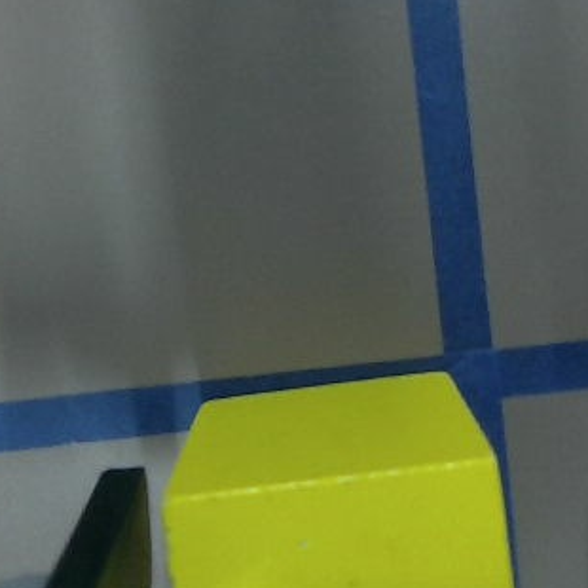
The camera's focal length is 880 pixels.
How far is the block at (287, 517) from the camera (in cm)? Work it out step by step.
True size ≈ 4.9 cm
Opposite edges: (166, 528), (504, 498)
Size in the image = √((504 - 166)² + (528 - 498)²) = 339 px
Depth = focal length × true size / size in the image = 880 × 4.9 / 339 = 12.7 cm
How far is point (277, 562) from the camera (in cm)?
12.7
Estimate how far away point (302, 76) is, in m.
0.174
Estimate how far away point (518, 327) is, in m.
0.176
